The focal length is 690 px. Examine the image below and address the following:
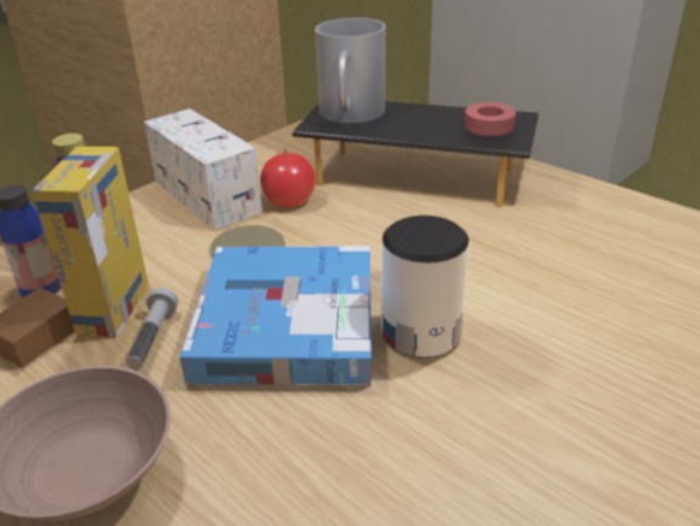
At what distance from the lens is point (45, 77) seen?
1.953 metres

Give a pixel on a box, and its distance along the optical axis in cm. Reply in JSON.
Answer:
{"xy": [205, 167], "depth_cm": 77.6}

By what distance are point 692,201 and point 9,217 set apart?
1.971 m

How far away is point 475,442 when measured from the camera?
21.52 inches

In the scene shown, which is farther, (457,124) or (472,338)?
(457,124)

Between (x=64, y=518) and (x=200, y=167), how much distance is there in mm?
435

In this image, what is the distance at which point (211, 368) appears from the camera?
59.3 cm

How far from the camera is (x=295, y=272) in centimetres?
68.8

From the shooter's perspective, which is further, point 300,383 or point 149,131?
point 149,131

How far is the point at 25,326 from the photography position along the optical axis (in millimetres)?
627

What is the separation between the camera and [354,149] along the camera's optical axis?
39.43 inches

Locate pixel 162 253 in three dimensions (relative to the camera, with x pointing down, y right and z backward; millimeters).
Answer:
(-11, -214, -783)

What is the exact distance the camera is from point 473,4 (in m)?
2.170

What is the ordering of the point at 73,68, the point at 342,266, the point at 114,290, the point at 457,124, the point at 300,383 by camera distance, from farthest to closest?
the point at 73,68 → the point at 457,124 → the point at 342,266 → the point at 114,290 → the point at 300,383

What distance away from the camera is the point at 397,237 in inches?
23.26

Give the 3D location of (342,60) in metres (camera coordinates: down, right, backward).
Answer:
(-0.238, -0.009, -0.813)

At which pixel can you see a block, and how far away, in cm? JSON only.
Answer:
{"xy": [28, 327], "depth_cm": 62.6}

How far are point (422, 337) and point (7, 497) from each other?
34.8cm

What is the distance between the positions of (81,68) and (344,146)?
1099mm

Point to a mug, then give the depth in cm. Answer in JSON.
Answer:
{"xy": [350, 69], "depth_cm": 84.5}
